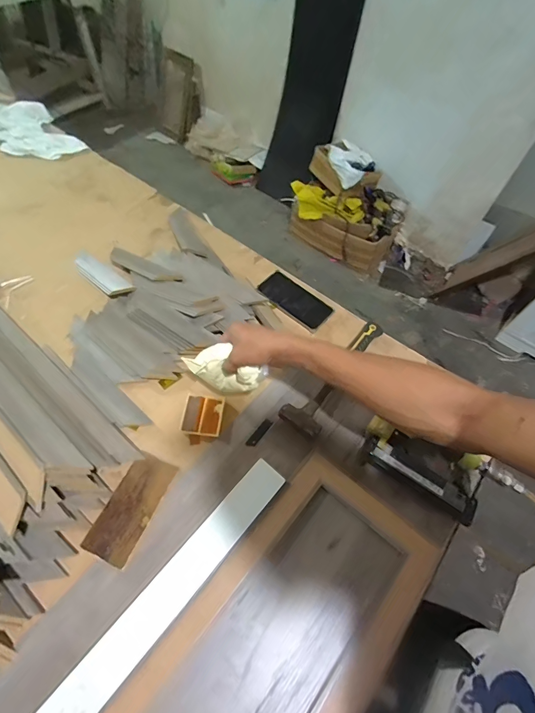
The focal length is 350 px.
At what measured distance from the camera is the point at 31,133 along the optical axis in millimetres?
995

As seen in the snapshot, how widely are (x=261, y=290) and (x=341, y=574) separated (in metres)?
0.540

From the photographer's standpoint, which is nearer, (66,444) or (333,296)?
(66,444)

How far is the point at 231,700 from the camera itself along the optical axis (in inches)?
16.82

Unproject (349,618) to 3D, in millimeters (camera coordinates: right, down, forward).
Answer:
(108, 346, 459)

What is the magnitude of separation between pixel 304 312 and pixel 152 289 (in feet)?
1.020

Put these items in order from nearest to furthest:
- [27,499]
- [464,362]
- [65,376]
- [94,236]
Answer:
[27,499] < [65,376] < [94,236] < [464,362]

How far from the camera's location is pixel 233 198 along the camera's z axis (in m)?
2.241

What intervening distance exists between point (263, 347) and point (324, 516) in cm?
27.1

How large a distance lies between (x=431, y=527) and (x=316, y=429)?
218 millimetres

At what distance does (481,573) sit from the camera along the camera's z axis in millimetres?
1190

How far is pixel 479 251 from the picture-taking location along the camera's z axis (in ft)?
5.817

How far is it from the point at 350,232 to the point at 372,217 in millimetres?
143

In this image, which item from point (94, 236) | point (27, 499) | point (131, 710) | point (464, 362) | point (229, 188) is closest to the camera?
point (131, 710)

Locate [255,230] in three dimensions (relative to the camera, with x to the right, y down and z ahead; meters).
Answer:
(-0.073, -0.791, 2.193)

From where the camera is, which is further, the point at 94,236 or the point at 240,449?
the point at 94,236

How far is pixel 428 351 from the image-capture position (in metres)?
1.779

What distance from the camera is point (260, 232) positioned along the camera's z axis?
2186 millimetres

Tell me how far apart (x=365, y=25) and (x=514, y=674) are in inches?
89.77

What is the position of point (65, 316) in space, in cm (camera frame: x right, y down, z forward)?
(-41.6, -8.2, 71.7)

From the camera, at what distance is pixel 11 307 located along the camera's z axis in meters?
0.712

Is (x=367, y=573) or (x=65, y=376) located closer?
(x=367, y=573)

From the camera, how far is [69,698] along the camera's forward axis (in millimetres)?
404
